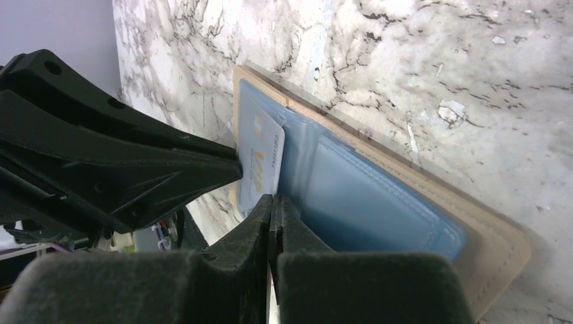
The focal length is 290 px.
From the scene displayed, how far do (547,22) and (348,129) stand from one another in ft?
0.220

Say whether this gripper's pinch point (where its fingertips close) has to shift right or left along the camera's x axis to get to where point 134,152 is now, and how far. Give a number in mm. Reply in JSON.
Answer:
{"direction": "left", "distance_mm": 75}

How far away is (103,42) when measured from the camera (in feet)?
1.742

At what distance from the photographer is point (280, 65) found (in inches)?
5.90

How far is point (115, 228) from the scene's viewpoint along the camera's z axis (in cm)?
18.1

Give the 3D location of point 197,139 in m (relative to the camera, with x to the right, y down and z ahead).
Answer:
(-0.057, -0.015, 0.182)

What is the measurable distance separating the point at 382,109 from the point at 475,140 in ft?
0.108

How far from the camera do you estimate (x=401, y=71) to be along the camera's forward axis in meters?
0.098

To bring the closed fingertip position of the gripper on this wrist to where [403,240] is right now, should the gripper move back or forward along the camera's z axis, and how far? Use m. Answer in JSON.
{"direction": "back", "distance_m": 0.044}

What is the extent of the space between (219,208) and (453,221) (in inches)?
7.88

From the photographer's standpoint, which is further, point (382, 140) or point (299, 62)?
point (299, 62)

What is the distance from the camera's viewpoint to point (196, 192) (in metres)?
0.188

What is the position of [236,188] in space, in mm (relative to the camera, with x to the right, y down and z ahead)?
(-38, 18, 213)

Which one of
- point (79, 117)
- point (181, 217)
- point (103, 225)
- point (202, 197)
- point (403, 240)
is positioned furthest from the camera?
point (181, 217)

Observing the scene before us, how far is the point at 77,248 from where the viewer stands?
17.3 cm

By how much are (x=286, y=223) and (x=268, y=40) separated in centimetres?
10.1

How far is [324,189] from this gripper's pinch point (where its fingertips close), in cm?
2.9

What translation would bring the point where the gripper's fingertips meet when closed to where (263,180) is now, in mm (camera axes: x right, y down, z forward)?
(-8, -9, 18)

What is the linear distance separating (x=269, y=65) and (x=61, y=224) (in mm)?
142

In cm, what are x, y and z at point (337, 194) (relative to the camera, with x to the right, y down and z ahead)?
(2.1, 1.3, 12.7)

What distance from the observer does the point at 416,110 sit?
0.096 meters

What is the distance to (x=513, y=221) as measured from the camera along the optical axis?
0.079m

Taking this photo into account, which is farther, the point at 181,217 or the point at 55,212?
the point at 181,217

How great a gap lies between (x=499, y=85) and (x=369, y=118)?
1.70 inches

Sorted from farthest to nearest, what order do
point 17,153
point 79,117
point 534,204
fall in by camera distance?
point 79,117
point 17,153
point 534,204

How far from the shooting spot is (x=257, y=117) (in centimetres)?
16.2

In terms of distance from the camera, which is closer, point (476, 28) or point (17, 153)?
point (476, 28)
